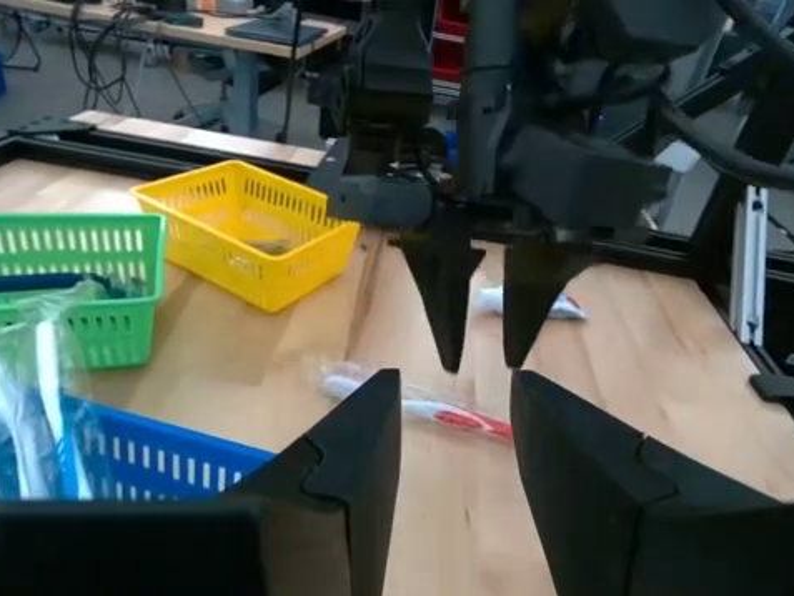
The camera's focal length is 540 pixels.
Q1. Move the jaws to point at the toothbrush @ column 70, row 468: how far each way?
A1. Left by 5.6 inches, down by 3.0 inches

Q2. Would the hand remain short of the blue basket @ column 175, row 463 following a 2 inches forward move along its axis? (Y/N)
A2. Y

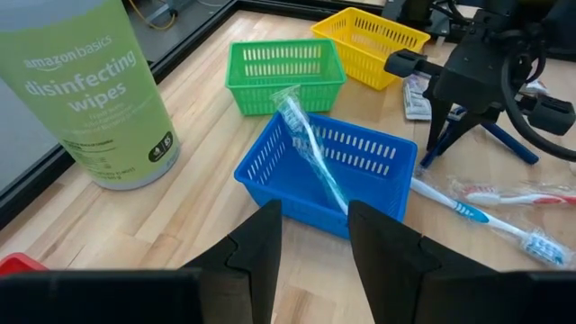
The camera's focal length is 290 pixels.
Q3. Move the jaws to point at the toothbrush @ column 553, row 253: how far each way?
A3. Right by 9.3 inches, down by 4.5 inches

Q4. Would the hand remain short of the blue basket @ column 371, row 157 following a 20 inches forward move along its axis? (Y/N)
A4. N

